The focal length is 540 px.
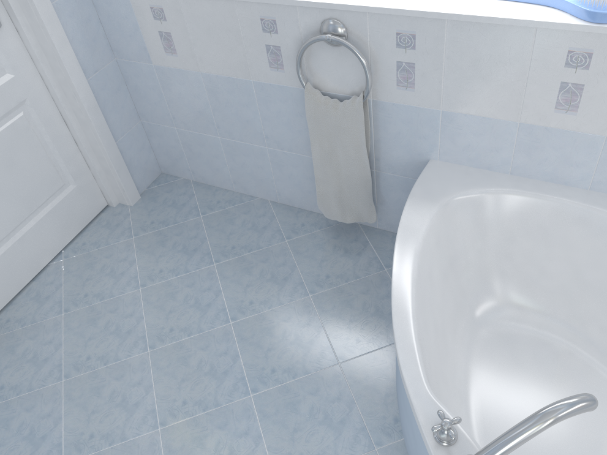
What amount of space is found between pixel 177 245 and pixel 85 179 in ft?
1.84

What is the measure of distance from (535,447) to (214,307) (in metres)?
1.26

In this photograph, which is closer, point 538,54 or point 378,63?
point 538,54

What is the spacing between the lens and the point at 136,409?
1944mm

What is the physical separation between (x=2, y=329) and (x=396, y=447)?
5.50 ft

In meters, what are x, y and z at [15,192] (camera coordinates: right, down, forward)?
(-1.21, -0.15, 2.28)

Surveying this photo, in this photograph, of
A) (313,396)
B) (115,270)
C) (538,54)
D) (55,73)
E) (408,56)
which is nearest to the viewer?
(538,54)

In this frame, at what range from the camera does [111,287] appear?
7.78ft

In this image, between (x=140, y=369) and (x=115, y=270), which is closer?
(x=140, y=369)

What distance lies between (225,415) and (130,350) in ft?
1.65

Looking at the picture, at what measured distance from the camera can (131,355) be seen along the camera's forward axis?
2.11m

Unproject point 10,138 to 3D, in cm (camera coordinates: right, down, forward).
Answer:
(-119, -36, 220)

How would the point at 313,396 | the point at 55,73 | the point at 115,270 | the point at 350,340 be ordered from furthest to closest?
the point at 115,270 > the point at 55,73 > the point at 350,340 > the point at 313,396

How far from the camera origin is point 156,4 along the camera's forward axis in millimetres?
2101

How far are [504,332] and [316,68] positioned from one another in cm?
116

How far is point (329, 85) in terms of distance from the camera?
1988mm

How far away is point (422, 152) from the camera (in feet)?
6.58

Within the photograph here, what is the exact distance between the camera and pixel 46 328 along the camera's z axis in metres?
2.26

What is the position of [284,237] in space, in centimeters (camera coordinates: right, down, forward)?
(-9, 5, 245)

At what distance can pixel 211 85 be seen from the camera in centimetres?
227

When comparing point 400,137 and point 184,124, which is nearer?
point 400,137

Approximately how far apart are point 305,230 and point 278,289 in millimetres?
343

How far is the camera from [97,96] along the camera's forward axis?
2.39m
